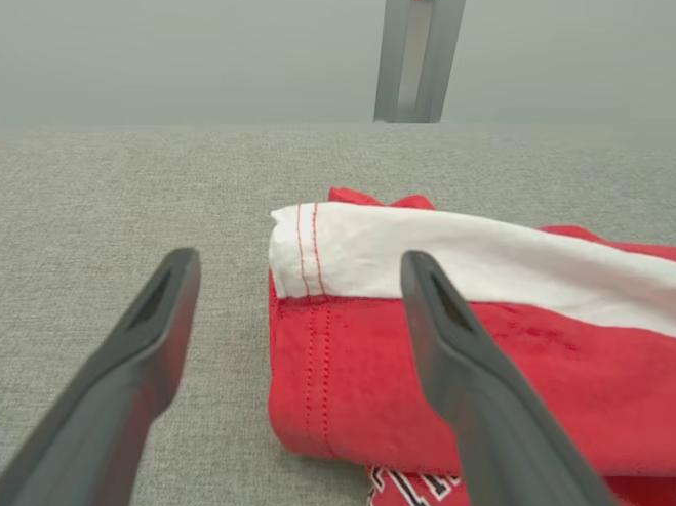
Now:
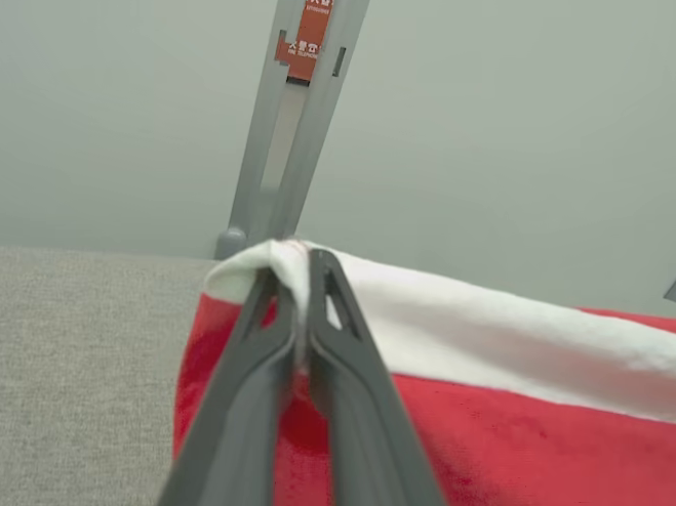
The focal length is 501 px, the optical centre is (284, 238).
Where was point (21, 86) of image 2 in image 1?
[180, 20]
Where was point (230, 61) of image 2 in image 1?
out of view
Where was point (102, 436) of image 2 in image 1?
[261, 223]
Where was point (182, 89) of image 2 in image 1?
out of view
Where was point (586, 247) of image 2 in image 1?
out of view
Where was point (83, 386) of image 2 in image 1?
[246, 197]
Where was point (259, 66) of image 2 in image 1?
out of view
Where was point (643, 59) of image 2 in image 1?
out of view
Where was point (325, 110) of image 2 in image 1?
out of view
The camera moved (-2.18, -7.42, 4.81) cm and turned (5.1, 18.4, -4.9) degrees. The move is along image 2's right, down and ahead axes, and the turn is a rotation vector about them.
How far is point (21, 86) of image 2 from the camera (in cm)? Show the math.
In image 1: (180, 20)
Lens distortion: small
Corrected for the turn = (180, 20) rotated by (-5.1, -18.4, 4.9) degrees = (21, 33)
Parallax in y = 33 - 86 = -53 px
Pixels from centre = 33 - 238 = -205 px
Depth = (focal length * move down - pixels from centre * move ahead) / parallax = (501 * (-7.42) - (-205) * 4.81) / (-53) = (-3717.42 - (-986.05)) / (-53) = -2731.37 / (-53) = 51.5 cm
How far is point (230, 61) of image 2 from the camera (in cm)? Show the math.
In image 1: out of view, so can't triangulate
Depth ≈ 55.8 cm
